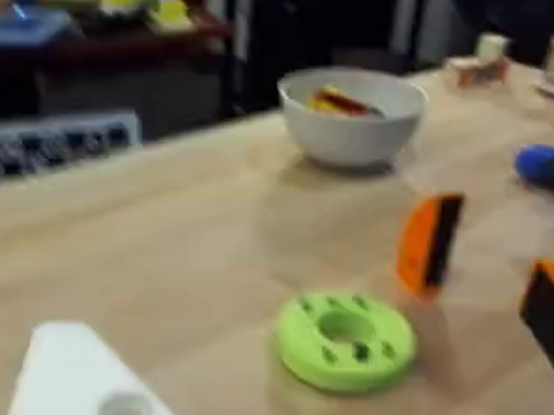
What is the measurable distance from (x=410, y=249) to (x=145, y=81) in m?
3.387

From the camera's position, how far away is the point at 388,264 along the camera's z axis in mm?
562

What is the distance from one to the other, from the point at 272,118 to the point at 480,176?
0.259 m

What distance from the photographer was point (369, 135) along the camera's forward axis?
66.5cm

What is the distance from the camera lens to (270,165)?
0.723m

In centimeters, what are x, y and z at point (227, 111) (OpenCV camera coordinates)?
(-22.9, -43.5, 311.2)

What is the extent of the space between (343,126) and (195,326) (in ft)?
0.898

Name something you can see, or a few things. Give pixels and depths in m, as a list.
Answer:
- lime-green holder (347, 339): 0.465 m
- white bowl (352, 114): 0.723 m

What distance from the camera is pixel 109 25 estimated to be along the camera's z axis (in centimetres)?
154.3

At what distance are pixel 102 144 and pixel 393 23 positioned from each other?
1699 millimetres

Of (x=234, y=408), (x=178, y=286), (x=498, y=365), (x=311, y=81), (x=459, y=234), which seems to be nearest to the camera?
(x=234, y=408)

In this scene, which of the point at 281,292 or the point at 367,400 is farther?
the point at 281,292

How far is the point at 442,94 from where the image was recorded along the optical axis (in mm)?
964

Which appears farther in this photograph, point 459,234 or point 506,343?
point 459,234

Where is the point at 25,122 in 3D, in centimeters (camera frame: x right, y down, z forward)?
(-59.2, -20.1, 156.9)

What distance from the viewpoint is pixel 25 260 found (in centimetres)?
52.9

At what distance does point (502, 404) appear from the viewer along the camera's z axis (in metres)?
0.427

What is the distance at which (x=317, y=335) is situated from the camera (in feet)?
1.442
